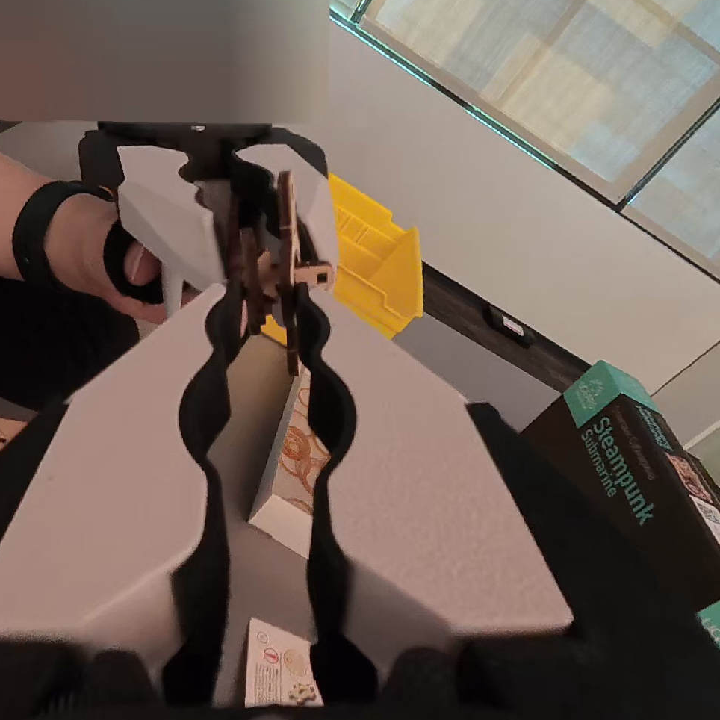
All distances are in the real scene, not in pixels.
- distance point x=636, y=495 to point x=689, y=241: 324.1 cm
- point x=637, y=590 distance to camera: 7.3 cm
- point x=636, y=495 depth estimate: 38.8 cm
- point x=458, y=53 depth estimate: 267.8 cm
